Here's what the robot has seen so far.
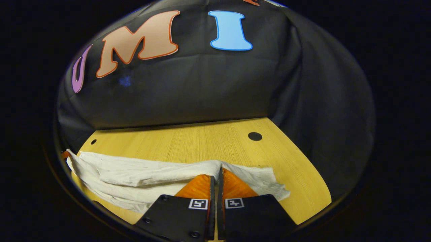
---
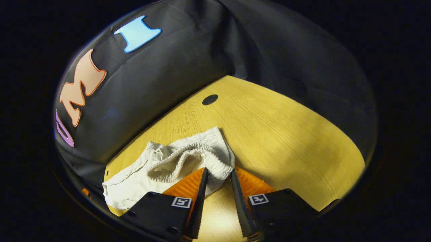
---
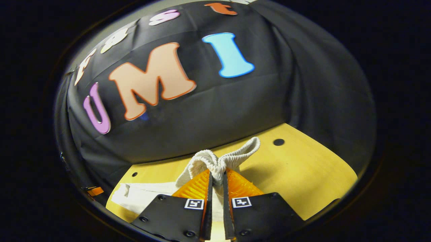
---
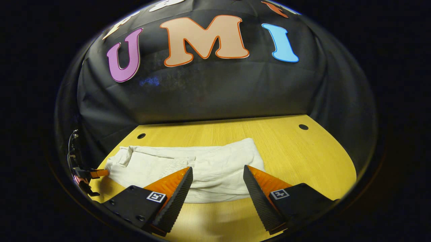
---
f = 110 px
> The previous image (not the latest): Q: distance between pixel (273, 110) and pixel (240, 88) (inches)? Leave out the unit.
9
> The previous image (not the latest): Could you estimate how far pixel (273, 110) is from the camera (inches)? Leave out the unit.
19
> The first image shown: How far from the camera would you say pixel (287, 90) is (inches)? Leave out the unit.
17
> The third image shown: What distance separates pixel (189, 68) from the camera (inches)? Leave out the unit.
15
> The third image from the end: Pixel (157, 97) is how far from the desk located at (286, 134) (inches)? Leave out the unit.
17
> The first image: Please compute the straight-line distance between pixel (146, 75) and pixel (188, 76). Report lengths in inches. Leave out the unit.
6
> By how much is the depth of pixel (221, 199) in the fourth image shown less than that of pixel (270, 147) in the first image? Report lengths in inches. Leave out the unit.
5
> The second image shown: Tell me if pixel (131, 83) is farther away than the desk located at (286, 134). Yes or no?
yes
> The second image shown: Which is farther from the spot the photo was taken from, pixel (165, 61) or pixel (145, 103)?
pixel (145, 103)
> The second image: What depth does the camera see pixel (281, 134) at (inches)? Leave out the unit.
6
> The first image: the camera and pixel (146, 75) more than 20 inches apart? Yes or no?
no
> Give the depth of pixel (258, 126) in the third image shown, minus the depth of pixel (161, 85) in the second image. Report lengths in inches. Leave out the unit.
7
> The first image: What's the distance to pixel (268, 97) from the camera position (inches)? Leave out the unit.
17
